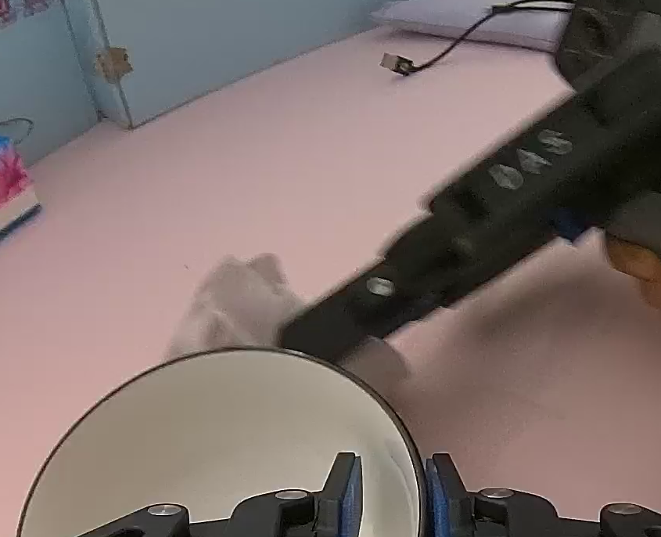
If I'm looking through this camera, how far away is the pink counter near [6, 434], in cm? around 23.4 cm
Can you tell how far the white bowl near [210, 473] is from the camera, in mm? around 169 mm
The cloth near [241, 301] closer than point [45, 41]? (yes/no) yes
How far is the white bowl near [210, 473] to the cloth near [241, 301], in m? around 0.055 m
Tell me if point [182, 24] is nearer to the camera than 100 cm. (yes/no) yes
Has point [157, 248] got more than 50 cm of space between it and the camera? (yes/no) no
